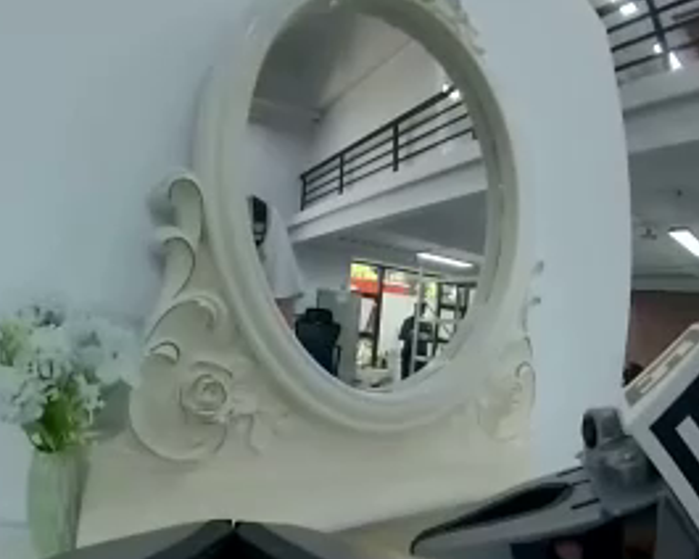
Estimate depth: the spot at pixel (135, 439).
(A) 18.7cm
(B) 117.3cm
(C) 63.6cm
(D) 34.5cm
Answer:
D
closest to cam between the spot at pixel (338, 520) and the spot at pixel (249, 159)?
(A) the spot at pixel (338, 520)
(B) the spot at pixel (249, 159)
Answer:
A
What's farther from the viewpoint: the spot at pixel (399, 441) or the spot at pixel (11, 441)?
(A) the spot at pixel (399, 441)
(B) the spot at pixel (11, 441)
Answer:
A
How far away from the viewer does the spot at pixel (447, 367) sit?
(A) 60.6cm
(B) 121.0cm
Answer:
A
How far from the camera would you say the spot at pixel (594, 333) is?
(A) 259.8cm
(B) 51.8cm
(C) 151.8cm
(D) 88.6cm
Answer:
D
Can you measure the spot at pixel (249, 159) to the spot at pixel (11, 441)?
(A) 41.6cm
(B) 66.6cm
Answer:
A
